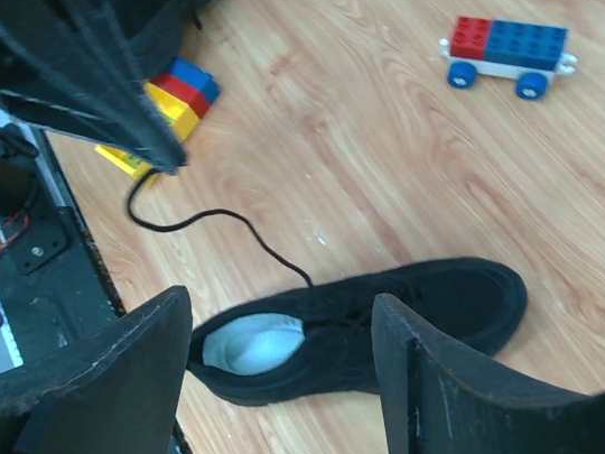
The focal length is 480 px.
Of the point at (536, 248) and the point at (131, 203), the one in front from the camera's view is the point at (536, 248).
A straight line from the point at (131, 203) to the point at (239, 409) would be 10.0 inches long.
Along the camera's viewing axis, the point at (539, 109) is 18.0 inches out.
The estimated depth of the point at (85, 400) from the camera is 3.0 inches.
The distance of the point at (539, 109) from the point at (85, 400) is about 18.9 inches.
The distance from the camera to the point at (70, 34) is 7.0 inches.
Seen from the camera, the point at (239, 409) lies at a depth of 17.5 inches.
